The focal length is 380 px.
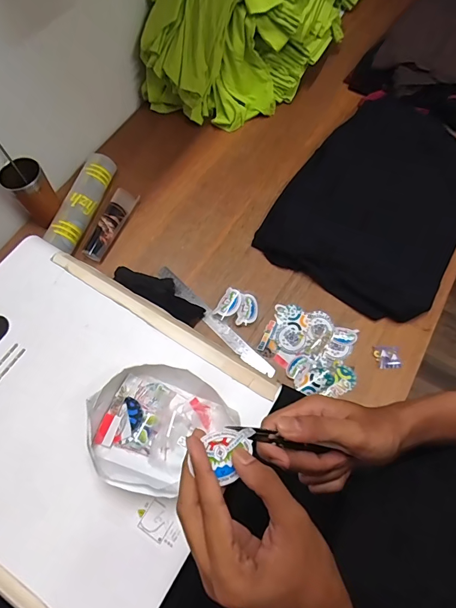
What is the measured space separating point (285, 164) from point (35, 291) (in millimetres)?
647

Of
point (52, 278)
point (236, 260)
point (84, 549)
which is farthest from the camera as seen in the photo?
point (236, 260)

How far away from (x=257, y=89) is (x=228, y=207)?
345 mm

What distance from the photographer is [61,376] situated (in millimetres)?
553

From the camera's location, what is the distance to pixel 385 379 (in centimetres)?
71.6

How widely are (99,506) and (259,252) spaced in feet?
1.837

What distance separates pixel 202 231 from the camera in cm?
84.9

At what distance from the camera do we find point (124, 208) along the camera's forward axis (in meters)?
0.842

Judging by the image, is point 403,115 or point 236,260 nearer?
point 236,260

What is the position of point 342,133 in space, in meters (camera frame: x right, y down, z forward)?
(0.295, -0.437, 0.964)

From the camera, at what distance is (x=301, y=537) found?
255 millimetres

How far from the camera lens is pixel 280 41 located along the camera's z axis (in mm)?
887

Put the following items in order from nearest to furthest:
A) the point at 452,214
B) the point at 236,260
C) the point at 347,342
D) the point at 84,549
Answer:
1. the point at 84,549
2. the point at 347,342
3. the point at 236,260
4. the point at 452,214

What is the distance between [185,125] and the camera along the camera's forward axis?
3.215ft

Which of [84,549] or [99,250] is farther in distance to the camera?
[99,250]

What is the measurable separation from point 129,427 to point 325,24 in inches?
41.98

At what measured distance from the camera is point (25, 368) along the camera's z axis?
557 mm

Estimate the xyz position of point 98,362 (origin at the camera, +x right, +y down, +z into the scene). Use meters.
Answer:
(-0.192, 0.086, 0.558)

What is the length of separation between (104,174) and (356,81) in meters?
0.718

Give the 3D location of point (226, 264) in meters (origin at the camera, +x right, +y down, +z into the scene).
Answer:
(-0.003, -0.085, 0.815)

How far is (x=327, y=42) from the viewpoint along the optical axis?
1.017 meters

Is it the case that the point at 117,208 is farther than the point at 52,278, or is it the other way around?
the point at 117,208

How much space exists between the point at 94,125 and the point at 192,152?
0.913ft
